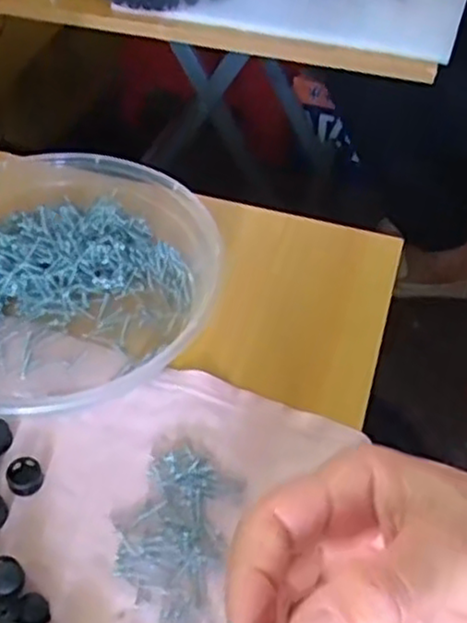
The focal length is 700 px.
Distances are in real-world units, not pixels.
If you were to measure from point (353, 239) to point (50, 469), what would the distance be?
0.852ft

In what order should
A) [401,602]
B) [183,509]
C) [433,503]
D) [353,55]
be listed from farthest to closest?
[353,55]
[183,509]
[433,503]
[401,602]

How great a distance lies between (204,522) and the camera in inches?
13.24

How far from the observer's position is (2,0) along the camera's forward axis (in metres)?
0.823

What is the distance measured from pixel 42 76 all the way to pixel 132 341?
97.0 centimetres

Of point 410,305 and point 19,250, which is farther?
point 410,305

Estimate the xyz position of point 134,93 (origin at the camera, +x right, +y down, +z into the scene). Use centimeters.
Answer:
(-17.8, -39.2, 123.7)

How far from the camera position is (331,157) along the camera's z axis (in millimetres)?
1294

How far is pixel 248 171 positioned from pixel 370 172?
193mm

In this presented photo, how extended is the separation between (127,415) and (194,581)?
0.307 feet

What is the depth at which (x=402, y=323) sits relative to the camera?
3.850ft

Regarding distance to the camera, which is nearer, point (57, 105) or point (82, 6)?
point (82, 6)

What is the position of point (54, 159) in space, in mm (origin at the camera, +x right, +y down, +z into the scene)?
(-122, -104, 467)

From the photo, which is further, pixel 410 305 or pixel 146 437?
pixel 410 305

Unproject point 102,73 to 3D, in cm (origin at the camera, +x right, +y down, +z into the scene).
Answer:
(-23.2, -42.4, 122.0)

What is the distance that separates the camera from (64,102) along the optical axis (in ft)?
4.105

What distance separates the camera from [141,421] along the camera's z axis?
0.371 meters

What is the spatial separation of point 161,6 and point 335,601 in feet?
2.306

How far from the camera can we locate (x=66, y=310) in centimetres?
41.2

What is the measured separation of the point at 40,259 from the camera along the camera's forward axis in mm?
417

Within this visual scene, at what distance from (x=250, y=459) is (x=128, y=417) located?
67 millimetres

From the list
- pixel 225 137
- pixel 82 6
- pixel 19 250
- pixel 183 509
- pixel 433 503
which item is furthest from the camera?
pixel 225 137

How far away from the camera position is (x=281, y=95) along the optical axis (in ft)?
3.901
